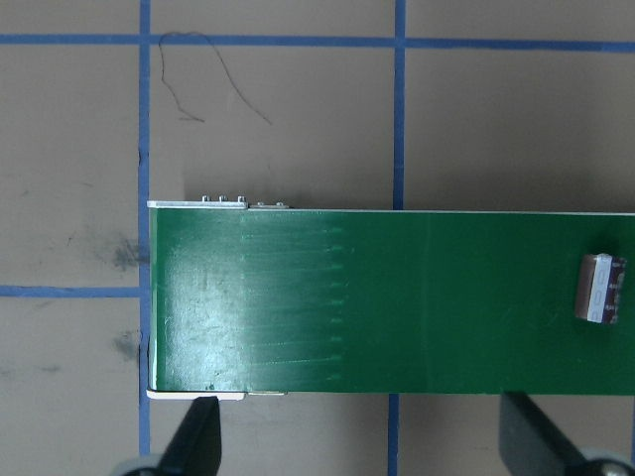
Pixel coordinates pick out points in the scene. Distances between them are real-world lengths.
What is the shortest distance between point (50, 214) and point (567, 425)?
1.777 feet

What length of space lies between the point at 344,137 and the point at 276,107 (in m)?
0.071

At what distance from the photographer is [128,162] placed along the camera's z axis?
1.432ft

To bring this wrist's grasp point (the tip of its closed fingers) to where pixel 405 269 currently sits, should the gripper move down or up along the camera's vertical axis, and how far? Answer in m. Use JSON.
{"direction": "up", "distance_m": 0.032}

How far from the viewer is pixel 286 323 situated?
1.232ft

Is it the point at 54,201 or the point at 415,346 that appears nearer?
the point at 415,346

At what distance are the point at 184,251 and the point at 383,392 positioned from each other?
0.199 metres

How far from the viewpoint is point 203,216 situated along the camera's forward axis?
37.0cm

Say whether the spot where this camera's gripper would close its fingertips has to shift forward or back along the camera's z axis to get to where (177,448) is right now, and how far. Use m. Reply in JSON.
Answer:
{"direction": "back", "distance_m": 0.046}

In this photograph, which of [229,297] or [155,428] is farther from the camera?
[155,428]

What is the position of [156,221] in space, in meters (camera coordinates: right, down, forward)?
(-0.134, -0.013, 0.371)

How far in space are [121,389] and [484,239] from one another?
0.365m

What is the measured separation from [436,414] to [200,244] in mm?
278

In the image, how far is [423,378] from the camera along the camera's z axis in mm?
376

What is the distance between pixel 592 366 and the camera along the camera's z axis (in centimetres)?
38.0

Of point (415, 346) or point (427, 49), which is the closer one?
point (415, 346)

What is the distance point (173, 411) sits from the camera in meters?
0.446

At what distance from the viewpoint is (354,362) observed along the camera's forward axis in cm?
37.6

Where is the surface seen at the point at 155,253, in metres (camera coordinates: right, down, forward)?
(-0.135, 0.013, 0.373)

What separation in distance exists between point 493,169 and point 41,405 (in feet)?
1.621

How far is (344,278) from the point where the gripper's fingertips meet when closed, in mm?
216

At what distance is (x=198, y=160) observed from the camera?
43.7 centimetres

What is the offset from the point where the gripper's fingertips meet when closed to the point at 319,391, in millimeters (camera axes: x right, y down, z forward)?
(-13, 68, 215)

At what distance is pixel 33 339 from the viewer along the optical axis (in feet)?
1.452

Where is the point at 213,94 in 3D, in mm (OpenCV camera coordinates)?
(-102, -135, 435)
